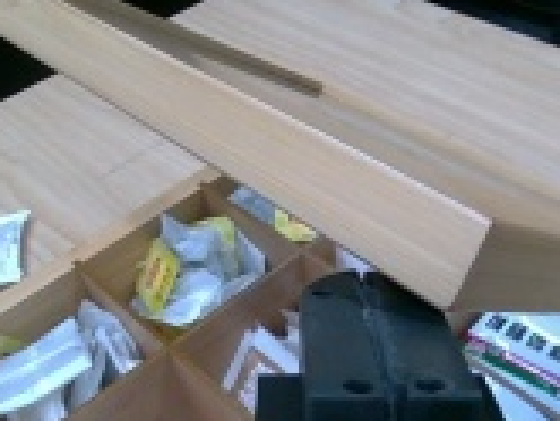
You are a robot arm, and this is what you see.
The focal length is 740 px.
sensor-to-spot at pixel 544,405 distance - 9.4 in
distance camera to the spot at pixel 317,18 - 24.8 in
the spot at pixel 39,110 depth estimate - 22.7 in
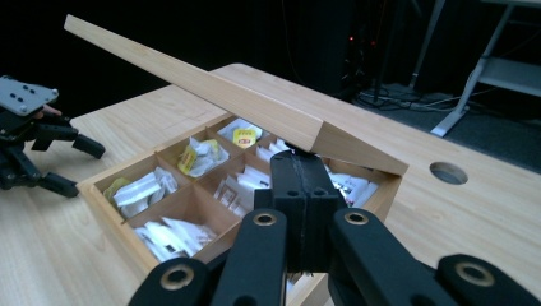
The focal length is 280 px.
sensor-to-spot at pixel 269,154 distance - 12.1 in
distance camera to the spot at pixel 60,149 - 16.9 in
the spot at pixel 516,65 depth estimate - 66.5 in
